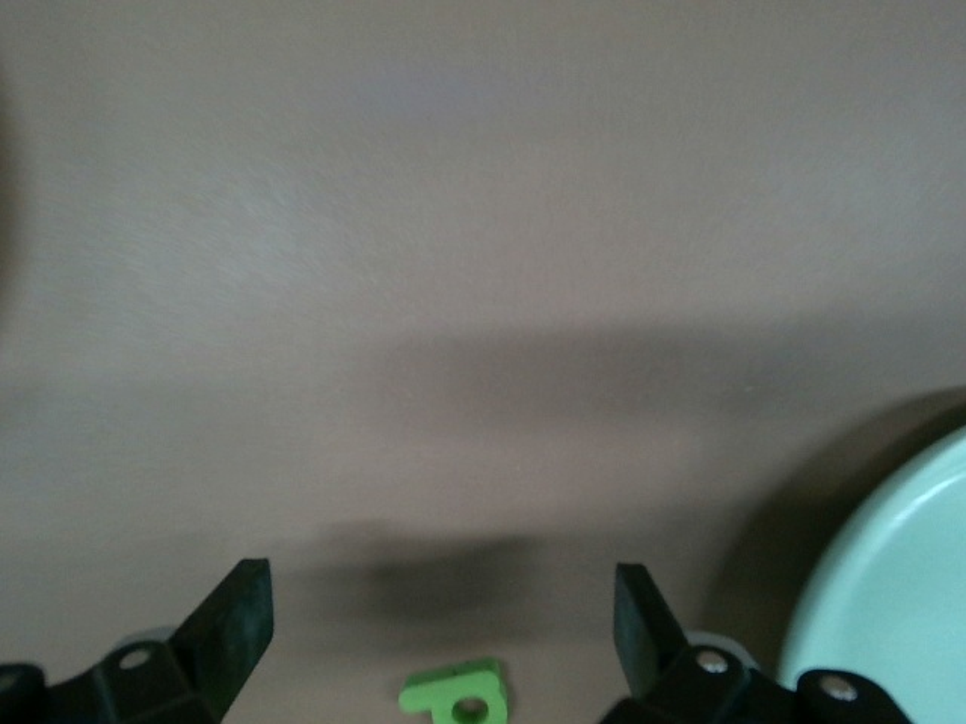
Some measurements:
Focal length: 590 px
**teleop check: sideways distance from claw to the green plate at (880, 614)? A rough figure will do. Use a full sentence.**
The sideways correction needed to align the end effector with the green plate is 13cm right.

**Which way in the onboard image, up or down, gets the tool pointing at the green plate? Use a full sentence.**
To point straight at the green plate, the robot's hand shifts in its camera picture down.

